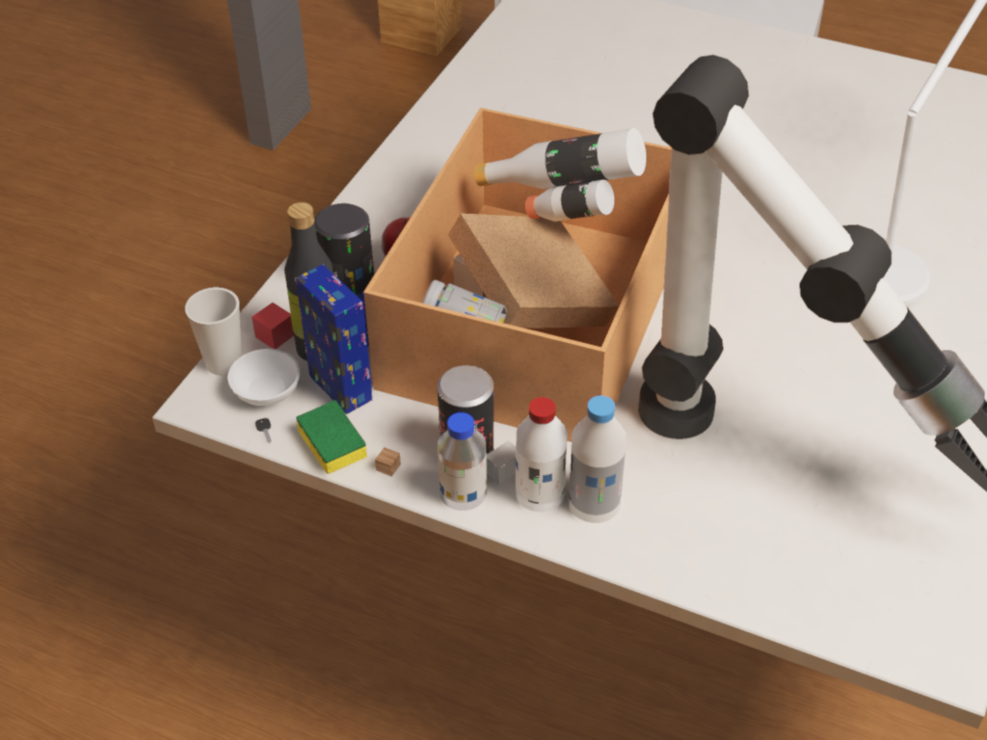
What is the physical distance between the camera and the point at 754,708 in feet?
7.03

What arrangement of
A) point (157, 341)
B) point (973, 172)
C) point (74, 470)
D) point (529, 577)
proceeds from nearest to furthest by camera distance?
1. point (973, 172)
2. point (529, 577)
3. point (74, 470)
4. point (157, 341)

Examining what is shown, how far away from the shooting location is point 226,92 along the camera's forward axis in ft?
10.81

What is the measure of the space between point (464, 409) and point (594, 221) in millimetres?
493

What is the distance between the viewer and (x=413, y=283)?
1.82 meters

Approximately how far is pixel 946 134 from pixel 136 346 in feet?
5.01

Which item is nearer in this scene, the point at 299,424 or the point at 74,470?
the point at 299,424

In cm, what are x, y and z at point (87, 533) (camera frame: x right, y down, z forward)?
(-69.5, 27.9, 238.6)

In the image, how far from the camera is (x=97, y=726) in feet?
6.98

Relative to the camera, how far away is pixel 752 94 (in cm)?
223.7

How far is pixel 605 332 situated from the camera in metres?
1.85

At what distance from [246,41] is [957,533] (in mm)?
1908

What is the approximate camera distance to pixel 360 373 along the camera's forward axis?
5.665 ft

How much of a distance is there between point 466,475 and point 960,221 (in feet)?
2.90

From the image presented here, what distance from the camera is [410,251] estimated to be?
1776mm

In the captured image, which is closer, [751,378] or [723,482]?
[723,482]

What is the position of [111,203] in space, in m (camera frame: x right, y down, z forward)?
(-0.824, -0.358, 3.007)

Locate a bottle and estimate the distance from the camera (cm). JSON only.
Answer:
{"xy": [541, 458], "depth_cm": 157.8}
